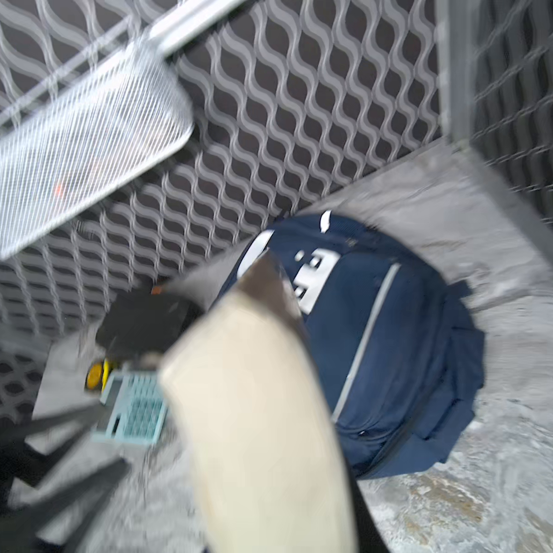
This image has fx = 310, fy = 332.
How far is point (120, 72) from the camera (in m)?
0.418
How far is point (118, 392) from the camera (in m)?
0.638
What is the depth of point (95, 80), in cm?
44.0
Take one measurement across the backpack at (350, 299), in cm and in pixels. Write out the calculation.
Actual size ~ 47.6 cm
Edges: (290, 218), (456, 441)
Size in pixels = sqrt((456 - 290)**2 + (441 - 218)**2) = 278 px
